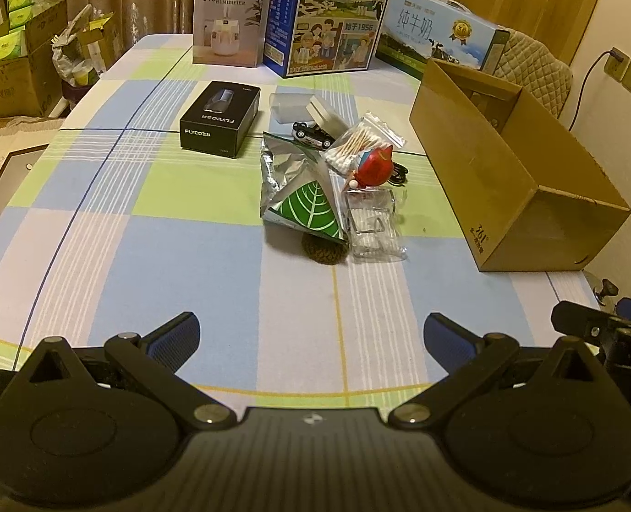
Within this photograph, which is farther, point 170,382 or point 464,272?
point 464,272

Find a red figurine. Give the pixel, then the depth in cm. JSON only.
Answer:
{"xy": [373, 166], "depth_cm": 35.7}

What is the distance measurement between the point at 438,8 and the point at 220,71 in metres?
0.485

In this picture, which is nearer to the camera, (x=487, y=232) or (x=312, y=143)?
(x=487, y=232)

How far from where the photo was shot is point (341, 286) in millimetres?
321

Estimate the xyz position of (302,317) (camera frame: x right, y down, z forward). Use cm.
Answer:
(-1.1, 5.3, 29.3)

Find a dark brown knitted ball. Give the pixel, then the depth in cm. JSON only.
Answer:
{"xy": [324, 250], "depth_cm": 34.1}

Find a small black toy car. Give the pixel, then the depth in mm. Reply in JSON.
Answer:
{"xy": [314, 134], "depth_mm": 446}

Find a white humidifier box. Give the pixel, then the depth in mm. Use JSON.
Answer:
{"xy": [228, 25], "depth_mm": 512}

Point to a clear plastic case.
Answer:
[375,223]

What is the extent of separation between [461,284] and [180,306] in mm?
282

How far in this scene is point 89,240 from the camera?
0.296 meters

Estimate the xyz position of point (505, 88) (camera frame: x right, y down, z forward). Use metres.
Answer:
(0.345, -0.295, 0.494)

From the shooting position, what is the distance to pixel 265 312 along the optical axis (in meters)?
0.290

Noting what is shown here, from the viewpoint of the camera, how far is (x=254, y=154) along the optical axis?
1.401 ft

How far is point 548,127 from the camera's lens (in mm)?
445

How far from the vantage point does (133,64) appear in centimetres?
54.5

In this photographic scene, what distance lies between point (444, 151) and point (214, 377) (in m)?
0.401

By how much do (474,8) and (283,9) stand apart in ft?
1.782

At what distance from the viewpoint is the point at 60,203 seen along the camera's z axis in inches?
12.41

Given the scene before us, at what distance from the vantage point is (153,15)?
121.9 centimetres

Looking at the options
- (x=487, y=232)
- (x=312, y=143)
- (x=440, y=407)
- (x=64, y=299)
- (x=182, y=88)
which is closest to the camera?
(x=440, y=407)
